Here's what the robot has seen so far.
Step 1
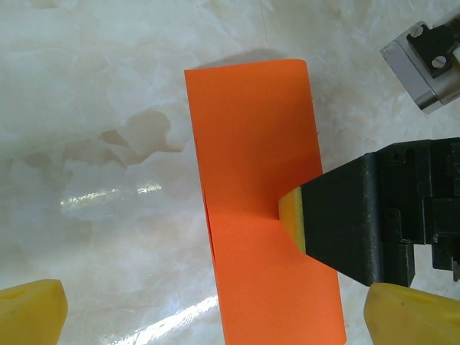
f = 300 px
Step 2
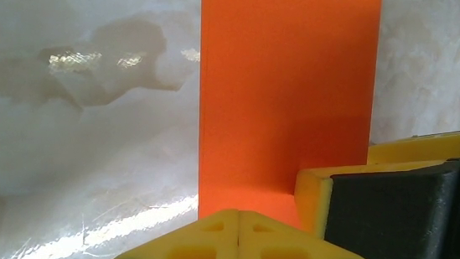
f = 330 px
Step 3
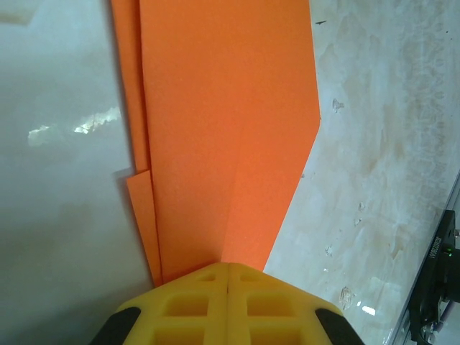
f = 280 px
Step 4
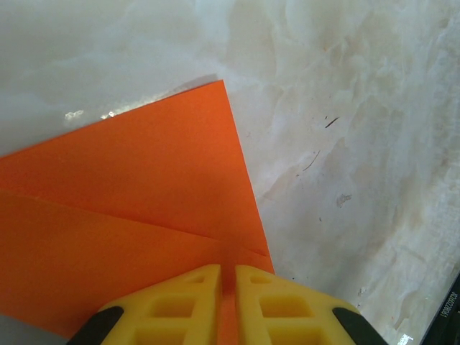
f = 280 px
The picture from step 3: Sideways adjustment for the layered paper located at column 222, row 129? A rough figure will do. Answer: left 2 millimeters
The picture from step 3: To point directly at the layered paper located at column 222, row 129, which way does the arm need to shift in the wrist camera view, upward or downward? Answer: up
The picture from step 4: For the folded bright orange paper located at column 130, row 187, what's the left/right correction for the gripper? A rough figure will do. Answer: left 24 millimeters
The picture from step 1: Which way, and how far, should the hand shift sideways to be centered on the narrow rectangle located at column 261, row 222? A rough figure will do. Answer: right 29 millimeters
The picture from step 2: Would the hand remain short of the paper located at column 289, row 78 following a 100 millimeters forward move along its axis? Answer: no
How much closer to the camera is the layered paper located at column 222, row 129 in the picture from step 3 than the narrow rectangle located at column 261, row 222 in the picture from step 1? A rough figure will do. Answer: 107 millimeters
